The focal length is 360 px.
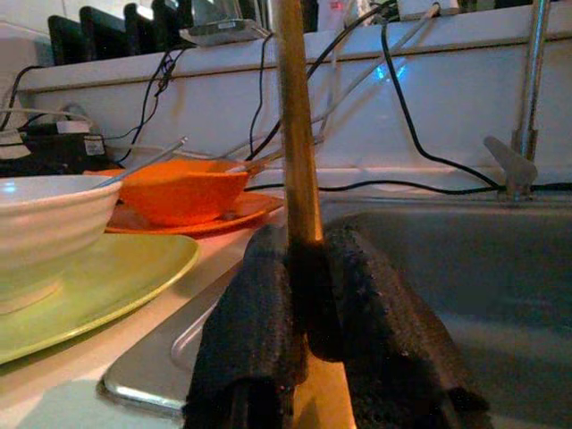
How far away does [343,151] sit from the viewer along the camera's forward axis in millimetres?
542

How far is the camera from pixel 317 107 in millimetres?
533

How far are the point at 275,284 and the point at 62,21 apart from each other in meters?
0.84

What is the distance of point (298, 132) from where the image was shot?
0.09m

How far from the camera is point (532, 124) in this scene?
0.43 m

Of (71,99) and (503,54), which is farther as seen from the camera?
(71,99)

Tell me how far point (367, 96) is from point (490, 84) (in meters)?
0.16

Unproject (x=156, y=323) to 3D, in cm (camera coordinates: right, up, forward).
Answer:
(-6.7, -5.9, 18.6)

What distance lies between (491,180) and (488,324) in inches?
7.41

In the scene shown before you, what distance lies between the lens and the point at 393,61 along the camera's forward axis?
49.5cm

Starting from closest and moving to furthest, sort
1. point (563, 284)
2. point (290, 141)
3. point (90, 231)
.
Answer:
point (290, 141) → point (90, 231) → point (563, 284)

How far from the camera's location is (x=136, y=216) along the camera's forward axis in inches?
16.61

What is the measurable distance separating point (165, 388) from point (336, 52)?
0.47 m

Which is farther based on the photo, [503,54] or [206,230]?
[503,54]

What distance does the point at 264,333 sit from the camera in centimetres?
5.9

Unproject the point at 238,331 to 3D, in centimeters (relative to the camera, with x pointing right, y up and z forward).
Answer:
(-0.8, -2.0, 6.1)

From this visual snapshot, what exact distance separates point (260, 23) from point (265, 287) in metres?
0.58

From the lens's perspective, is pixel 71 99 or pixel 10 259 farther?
pixel 71 99

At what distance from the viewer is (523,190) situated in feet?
1.44

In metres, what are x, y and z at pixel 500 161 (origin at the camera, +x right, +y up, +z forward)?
(0.258, 0.060, 0.425)

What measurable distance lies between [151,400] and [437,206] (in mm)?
407

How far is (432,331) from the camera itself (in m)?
0.06

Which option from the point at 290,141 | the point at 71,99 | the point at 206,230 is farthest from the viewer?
the point at 71,99
